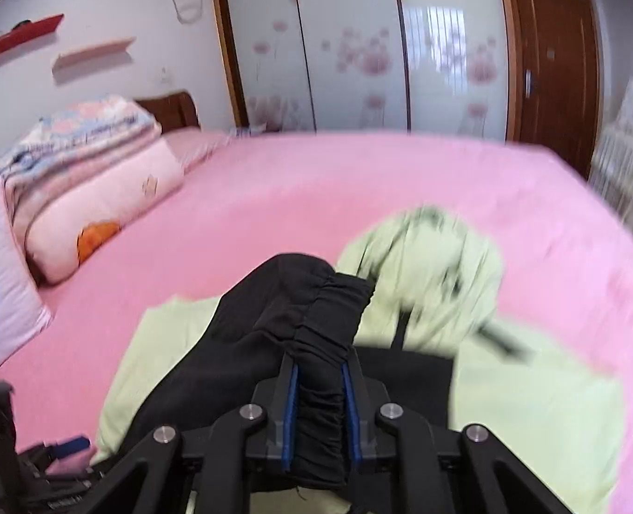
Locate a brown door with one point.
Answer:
(555,54)

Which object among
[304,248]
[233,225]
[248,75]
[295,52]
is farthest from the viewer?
[248,75]

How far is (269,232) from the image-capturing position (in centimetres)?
59.3

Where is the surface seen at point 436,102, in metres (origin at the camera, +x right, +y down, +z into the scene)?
(0.809, -1.071, 1.616)

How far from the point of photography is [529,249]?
43.4 centimetres

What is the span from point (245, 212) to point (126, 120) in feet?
1.893

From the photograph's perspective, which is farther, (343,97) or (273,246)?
(343,97)

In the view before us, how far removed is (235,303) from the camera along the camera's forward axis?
163 millimetres

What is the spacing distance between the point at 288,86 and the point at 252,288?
7.381 feet

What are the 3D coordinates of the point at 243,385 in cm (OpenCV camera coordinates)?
(-3.9, 6.7, 13.6)

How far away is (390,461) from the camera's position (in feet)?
0.185

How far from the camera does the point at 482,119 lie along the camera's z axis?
1546 millimetres

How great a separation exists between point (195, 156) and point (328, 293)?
4.493ft

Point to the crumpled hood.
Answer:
(434, 263)

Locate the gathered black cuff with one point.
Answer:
(323, 380)

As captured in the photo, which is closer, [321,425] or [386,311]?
[321,425]

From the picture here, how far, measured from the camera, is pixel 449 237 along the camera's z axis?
42.0cm

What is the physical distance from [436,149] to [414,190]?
470 millimetres

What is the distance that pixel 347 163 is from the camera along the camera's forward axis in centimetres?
92.3

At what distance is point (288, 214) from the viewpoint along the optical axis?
647 millimetres
